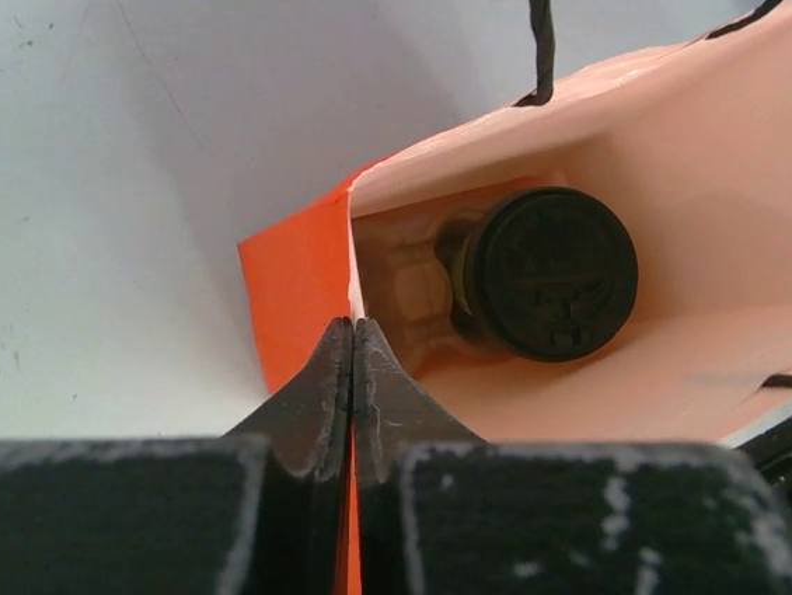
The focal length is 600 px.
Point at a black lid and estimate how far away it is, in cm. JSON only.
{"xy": [552, 258], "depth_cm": 30.0}
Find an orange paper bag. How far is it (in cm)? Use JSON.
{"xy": [747, 138], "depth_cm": 25.0}
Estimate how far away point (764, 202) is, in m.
0.247
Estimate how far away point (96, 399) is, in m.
0.373
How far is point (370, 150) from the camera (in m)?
0.439
